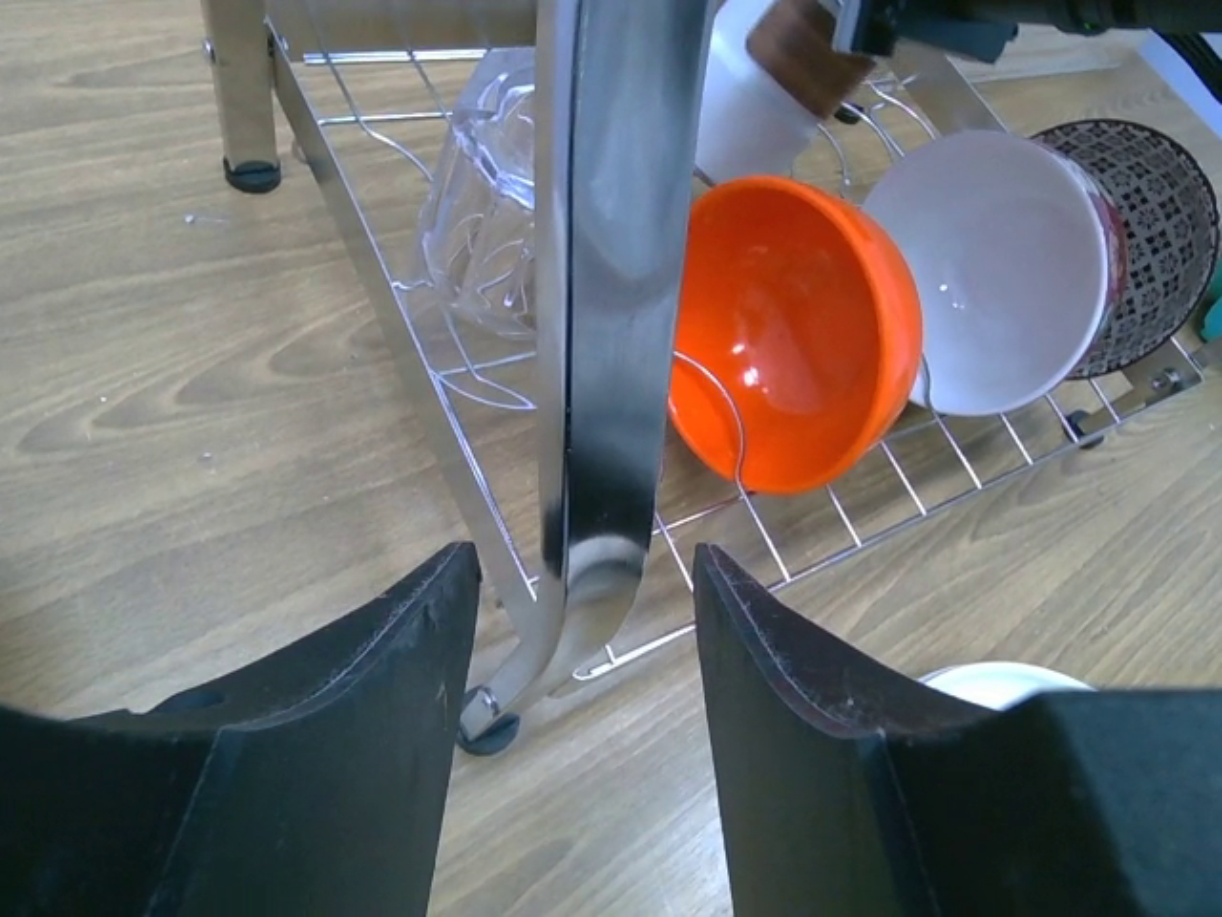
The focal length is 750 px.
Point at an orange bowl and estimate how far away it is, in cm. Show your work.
Position in the image: (799, 306)
Edge pixels: (779, 491), (817, 192)
Apparent size = sqrt((817 - 779)^2 + (491 - 192)^2) = 301 px
Real size ≈ 10.5 cm
Depth = focal length * real size / apparent size = 750 * 10.5 / 301 = 26.2 cm
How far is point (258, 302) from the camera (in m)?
0.309
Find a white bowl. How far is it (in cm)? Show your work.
Position in the image: (995, 220)
Edge pixels: (970, 132), (1036, 398)
Apparent size = sqrt((1036 - 970)^2 + (398 - 132)^2) = 274 px
Real size ≈ 10.7 cm
Depth = focal length * real size / apparent size = 750 * 10.7 / 274 = 29.3 cm
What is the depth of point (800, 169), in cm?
46.6
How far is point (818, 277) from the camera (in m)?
0.270
